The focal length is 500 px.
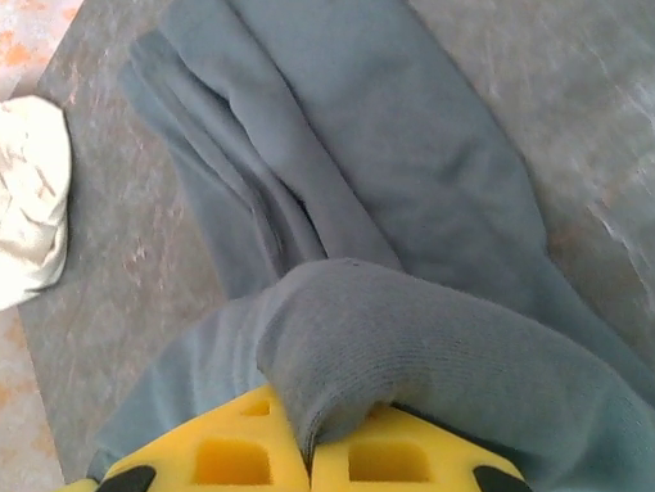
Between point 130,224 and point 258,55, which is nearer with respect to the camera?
point 258,55

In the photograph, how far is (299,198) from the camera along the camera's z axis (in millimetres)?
265

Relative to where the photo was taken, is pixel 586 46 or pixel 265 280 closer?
pixel 586 46

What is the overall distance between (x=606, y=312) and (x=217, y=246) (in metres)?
0.215

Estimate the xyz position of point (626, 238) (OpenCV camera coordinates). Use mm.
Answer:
(108, -3, 184)

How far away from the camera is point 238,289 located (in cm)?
31.1

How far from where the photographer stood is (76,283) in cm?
47.4

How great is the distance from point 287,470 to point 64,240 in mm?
470

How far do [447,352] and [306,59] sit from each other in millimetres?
220

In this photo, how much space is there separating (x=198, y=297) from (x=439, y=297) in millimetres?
289

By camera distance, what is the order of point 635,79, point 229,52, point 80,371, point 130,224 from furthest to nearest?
point 80,371, point 130,224, point 229,52, point 635,79

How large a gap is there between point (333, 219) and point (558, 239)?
0.330 feet

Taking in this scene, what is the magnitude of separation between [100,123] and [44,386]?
0.327 metres

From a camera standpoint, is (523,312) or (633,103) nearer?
(633,103)

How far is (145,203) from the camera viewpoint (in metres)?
0.380

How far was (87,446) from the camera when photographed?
0.500 meters

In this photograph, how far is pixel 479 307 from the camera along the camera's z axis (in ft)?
0.286

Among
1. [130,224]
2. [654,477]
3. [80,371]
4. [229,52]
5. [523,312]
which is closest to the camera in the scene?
[654,477]

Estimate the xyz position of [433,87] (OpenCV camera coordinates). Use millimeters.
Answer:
(47, -70, 222)

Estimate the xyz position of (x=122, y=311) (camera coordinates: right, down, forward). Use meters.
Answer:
(-0.174, 0.055, 0.422)

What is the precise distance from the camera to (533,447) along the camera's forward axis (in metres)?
0.086

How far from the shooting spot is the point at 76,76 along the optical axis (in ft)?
1.396

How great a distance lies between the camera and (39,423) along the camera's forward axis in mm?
629
